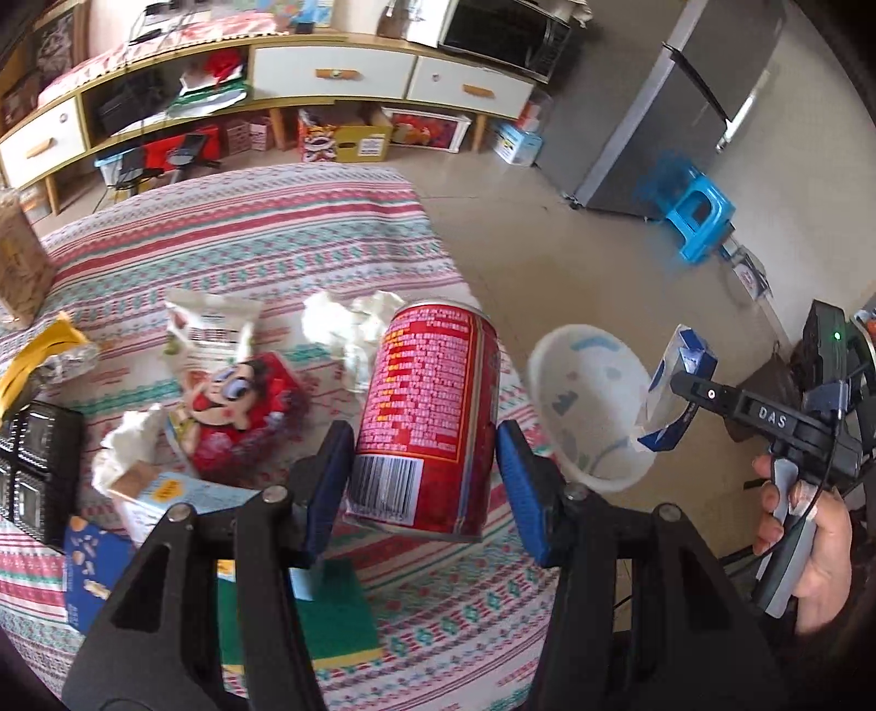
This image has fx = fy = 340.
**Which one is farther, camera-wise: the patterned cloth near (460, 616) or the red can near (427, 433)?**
the patterned cloth

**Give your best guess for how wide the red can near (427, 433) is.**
about 44 mm

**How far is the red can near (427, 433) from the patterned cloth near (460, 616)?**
about 164 mm

